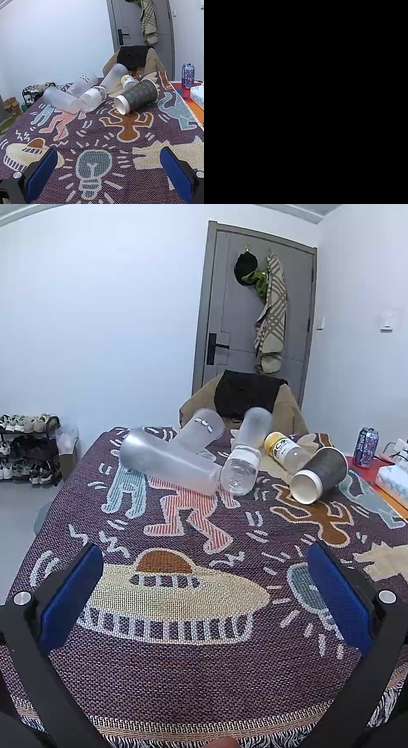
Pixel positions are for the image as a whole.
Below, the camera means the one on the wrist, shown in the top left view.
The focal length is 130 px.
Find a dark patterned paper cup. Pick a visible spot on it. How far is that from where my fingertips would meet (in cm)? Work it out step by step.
Where the fingertips would meet: pixel (109, 146), depth ≈ 12.9 cm
Dark patterned paper cup: pixel (137, 97), depth ≈ 38.5 cm
Forward = object depth − fingertip depth = 38.5 − 12.9 = 25.6 cm
Right of the fingertips ≈ 8.9 cm
Down from the fingertips ≈ -7.7 cm
Total distance = √(forward² + right² + down²) = √(25.6² + 8.9² + (-7.7)²) = 28.2 cm
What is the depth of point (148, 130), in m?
0.326
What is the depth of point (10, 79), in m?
1.975
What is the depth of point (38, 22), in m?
1.465
